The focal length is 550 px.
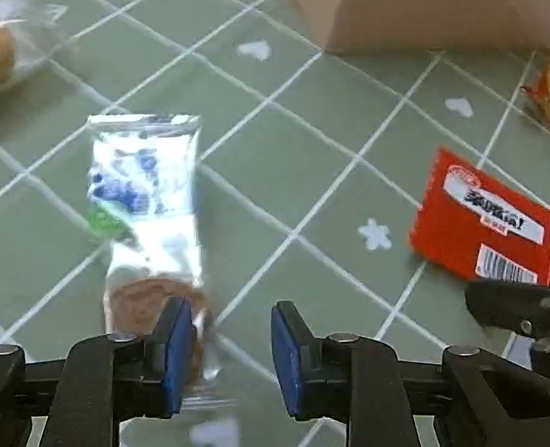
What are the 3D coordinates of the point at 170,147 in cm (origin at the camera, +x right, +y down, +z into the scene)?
(-4.0, -2.9, 20.5)

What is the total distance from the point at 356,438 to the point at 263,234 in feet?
0.44

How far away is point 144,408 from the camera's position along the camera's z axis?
96mm

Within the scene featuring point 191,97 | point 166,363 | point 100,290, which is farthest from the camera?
point 191,97

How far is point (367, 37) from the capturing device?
264 millimetres

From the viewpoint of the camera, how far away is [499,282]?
0.19 metres

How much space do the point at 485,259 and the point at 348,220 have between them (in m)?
0.06

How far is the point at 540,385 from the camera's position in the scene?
8.3cm

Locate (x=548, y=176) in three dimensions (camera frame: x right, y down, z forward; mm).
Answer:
(140, -21, 255)

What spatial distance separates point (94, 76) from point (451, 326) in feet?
0.60

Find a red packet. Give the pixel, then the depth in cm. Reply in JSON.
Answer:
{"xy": [484, 219], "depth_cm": 21.9}

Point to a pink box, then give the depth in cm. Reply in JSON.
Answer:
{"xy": [411, 5], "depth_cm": 25.3}

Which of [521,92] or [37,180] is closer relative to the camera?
[37,180]

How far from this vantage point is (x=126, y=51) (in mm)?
242

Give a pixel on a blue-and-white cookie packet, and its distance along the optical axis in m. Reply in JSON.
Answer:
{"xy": [147, 189], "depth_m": 0.194}

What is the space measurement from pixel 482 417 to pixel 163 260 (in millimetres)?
128

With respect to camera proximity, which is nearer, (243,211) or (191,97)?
(243,211)

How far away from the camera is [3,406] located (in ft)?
0.25

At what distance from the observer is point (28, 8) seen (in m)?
0.22

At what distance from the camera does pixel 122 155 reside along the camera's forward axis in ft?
0.66
